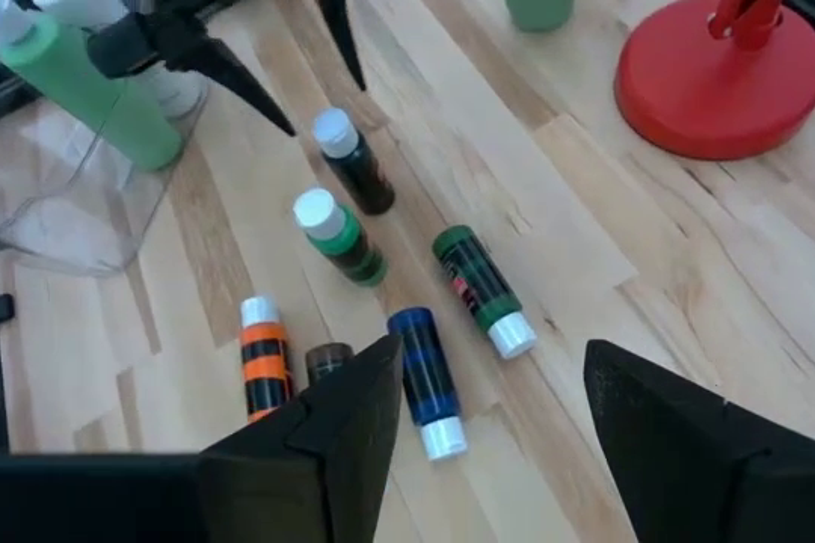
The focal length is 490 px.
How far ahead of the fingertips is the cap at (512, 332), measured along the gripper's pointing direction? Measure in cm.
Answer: I'd say 19.2 centimetres.
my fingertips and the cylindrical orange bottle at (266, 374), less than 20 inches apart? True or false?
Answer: True.
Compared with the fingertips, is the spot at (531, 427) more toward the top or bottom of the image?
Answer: The spot at (531, 427) is closer to the bottom edge than the fingertips.
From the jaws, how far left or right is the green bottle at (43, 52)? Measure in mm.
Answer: Maybe 311 millimetres left.
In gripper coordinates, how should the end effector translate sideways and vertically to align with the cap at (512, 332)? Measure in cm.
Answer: Move the gripper 2.8 centimetres right and 9.2 centimetres down.
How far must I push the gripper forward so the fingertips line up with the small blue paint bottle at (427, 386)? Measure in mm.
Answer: About 175 millimetres.
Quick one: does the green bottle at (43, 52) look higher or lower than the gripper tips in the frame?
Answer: The green bottle at (43, 52) is higher in the frame.
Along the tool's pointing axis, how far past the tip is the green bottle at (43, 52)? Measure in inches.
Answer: Roughly 11.6 inches.
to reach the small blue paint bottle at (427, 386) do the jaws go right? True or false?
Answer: False.
